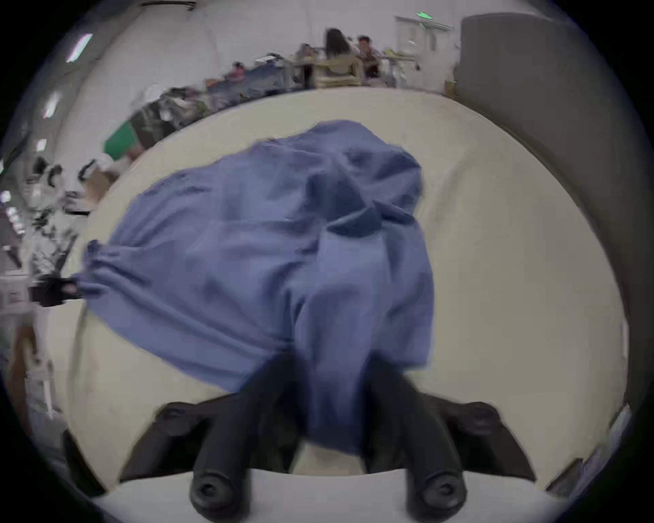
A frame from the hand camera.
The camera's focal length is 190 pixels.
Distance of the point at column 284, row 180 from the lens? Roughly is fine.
about 27 centimetres

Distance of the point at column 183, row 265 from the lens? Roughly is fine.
about 21 centimetres

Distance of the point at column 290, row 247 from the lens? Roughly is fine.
about 21 centimetres

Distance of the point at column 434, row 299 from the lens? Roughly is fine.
about 15 centimetres

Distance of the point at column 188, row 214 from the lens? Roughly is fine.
about 26 centimetres

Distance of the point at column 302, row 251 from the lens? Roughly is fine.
about 21 centimetres

